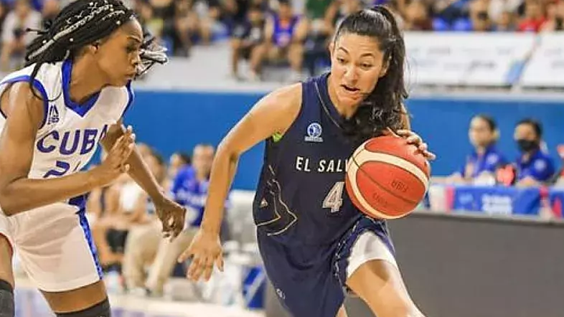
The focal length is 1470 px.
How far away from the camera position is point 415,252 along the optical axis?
1081 centimetres

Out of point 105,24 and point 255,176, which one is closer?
point 105,24

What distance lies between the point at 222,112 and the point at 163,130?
1.13 m

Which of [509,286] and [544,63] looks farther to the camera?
[544,63]

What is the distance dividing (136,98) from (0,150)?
13.5 metres

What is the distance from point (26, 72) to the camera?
5420 millimetres

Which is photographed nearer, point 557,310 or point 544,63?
point 557,310

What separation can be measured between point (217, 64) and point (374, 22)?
14227 millimetres

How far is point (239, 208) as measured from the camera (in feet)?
48.5

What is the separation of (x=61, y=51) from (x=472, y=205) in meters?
5.90

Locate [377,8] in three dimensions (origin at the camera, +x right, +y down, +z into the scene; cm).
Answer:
(36, -57, 556)

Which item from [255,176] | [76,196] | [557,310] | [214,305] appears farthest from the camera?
[255,176]

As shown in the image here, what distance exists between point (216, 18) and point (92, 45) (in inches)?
592

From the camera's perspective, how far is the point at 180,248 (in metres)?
14.2

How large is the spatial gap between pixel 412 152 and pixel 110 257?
9895 millimetres

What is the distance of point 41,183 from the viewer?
16.8 ft

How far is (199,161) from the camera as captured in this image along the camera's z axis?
1419 centimetres

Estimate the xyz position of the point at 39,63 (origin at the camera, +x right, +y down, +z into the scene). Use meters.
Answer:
(-0.89, -0.35, 5.35)

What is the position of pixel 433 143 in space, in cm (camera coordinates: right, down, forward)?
(162, -16, 1577)

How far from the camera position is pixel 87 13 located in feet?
17.8

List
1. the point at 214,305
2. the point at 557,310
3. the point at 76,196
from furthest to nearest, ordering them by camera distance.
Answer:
the point at 214,305
the point at 557,310
the point at 76,196

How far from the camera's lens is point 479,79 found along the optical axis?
51.3 ft

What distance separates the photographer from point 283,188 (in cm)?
558
